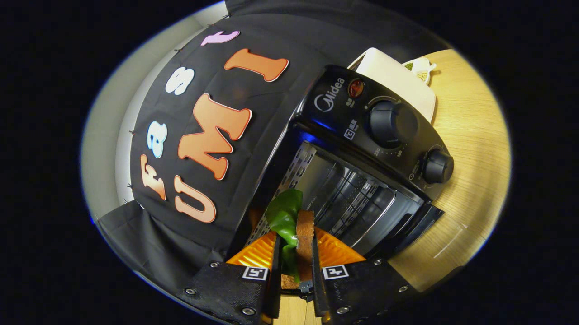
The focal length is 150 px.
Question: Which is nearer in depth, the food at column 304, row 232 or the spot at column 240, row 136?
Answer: The food at column 304, row 232

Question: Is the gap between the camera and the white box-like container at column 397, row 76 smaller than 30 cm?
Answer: Yes

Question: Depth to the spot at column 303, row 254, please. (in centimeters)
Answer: Roughly 10.3 cm

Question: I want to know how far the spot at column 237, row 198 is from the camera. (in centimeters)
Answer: Roughly 59.3 cm

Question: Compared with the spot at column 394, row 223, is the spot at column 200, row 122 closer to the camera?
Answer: No

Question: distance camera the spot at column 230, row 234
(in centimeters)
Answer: Roughly 65.8 cm

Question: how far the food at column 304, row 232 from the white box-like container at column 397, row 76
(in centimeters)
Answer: Roughly 23.4 cm

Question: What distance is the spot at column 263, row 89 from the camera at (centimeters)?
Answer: Roughly 47.9 cm

